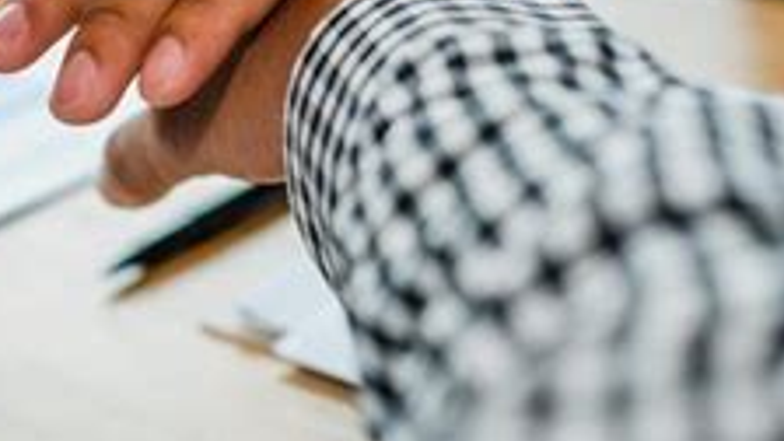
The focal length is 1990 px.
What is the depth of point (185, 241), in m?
0.93
